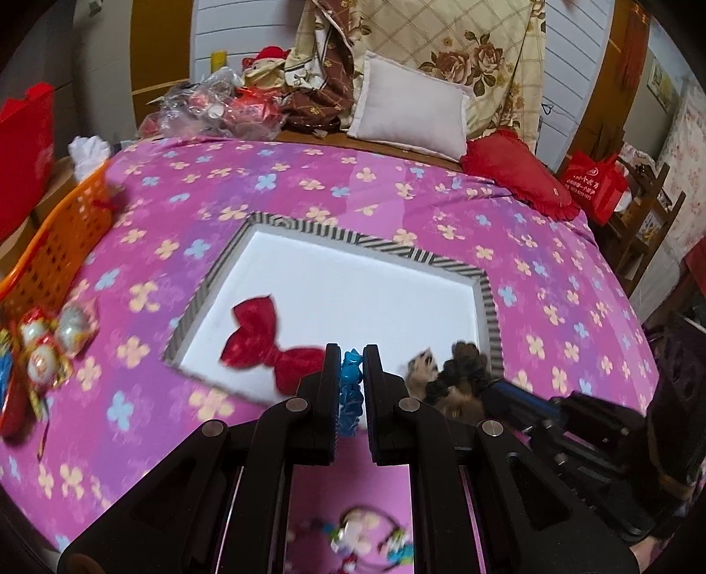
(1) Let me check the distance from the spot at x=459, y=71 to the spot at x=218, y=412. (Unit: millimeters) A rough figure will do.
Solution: A straight line from the spot at x=459, y=71 to the spot at x=218, y=412 would be 1177 mm long.
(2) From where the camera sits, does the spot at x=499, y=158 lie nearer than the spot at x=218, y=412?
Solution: No.
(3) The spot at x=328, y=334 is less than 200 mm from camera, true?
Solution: No.
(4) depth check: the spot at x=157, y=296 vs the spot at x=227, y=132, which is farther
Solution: Depth comparison of the spot at x=157, y=296 and the spot at x=227, y=132: the farther is the spot at x=227, y=132.
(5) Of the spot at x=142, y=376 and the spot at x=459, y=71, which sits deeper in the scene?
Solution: Of the spot at x=142, y=376 and the spot at x=459, y=71, the more remote from the camera is the spot at x=459, y=71.
